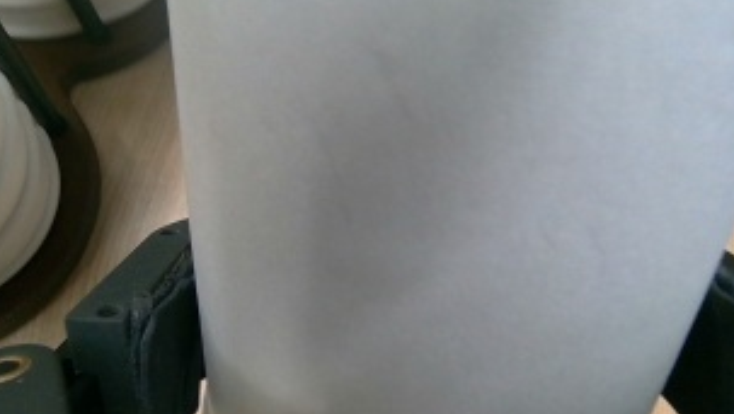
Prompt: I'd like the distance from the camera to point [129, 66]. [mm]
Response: 197 millimeters.

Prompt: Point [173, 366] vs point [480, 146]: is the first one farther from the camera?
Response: Yes.

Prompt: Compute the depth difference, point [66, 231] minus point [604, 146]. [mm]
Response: 116 millimeters.

